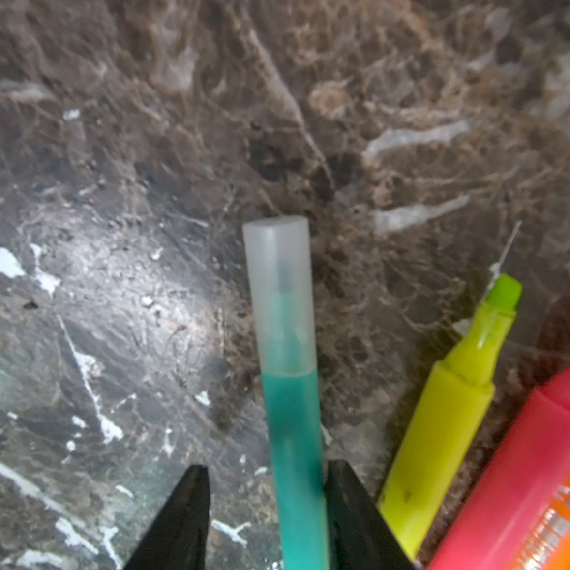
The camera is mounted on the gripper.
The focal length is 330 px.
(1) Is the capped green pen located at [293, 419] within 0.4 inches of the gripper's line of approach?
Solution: No
